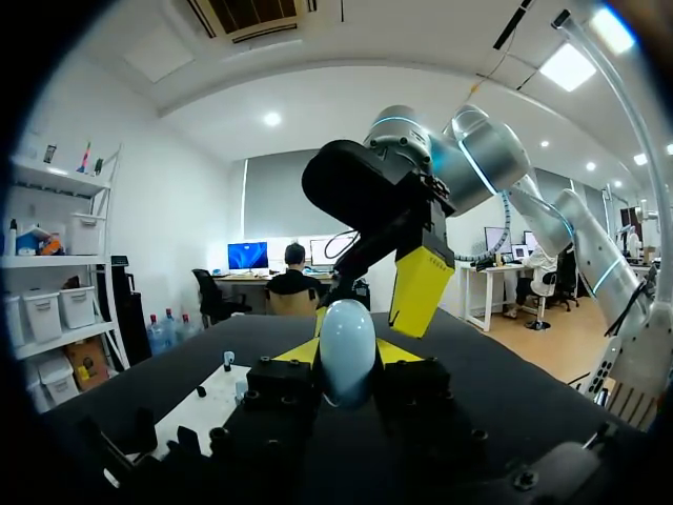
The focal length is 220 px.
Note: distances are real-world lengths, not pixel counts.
A straight line from point (236,167) to point (231,245) would be 4.2 ft long.
In the real scene, point (249,203) and point (502,282) are separated by 12.4 ft, point to point.
Looking through the camera, point (502,282) is about 8.2 ft away.
Between point (236,167) and point (462,315), the one lying at greater depth is point (236,167).
